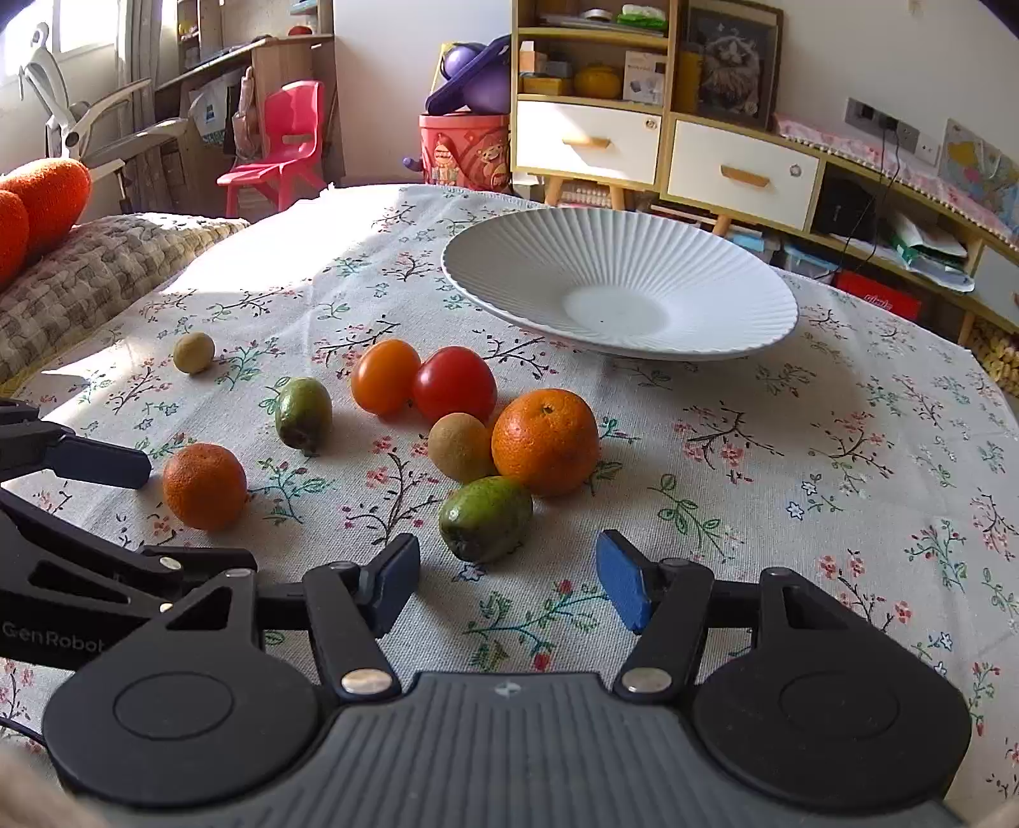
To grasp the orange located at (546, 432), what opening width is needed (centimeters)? Approx. 4.0 centimeters
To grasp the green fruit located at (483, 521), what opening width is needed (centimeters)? Approx. 3.4 centimeters
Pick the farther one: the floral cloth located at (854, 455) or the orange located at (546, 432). The floral cloth
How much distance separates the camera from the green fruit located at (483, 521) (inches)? Approx. 6.1 inches
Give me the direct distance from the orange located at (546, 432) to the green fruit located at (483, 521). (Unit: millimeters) Approx. 40 millimeters
